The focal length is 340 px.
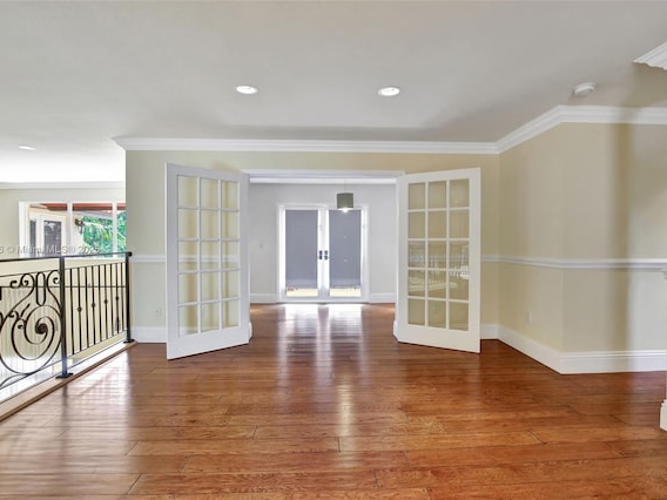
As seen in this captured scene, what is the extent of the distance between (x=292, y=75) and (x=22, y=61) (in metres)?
1.75

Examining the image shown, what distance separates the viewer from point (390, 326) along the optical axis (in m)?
4.77

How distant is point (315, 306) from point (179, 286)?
3094mm

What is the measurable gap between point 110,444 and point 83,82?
97.8 inches

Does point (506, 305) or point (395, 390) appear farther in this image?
point (506, 305)

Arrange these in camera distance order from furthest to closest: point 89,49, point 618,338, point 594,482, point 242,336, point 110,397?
point 242,336
point 618,338
point 110,397
point 89,49
point 594,482

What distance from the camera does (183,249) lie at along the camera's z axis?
12.1 ft

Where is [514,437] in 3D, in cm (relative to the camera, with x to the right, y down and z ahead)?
(108, 112, 205)

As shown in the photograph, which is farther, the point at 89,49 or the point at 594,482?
the point at 89,49

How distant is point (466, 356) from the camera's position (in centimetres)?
353

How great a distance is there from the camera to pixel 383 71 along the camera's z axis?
235cm

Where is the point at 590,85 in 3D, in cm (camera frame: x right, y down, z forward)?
(192, -123, 258)

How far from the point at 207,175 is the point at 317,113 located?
139cm

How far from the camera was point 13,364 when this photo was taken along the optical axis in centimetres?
610

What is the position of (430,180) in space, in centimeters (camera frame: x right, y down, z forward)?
(109, -79, 385)

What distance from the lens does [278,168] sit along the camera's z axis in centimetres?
396

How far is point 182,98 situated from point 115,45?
744mm

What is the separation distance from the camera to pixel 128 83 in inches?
97.7

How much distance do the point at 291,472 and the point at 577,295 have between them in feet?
9.33

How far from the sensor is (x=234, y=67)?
89.6 inches

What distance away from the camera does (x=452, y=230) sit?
149 inches

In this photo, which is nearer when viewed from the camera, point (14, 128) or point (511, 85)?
point (511, 85)

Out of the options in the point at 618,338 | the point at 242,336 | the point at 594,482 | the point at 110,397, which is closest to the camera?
the point at 594,482
